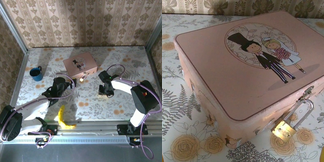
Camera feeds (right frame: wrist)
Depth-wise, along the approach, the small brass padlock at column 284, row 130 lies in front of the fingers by 123 millimeters.
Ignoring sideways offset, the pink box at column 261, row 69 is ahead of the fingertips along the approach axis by 144 millimeters.
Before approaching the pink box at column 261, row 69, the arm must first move 30 millimeters to the right and 12 millimeters up.
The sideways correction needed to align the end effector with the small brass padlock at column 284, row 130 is 67 millimeters to the right.
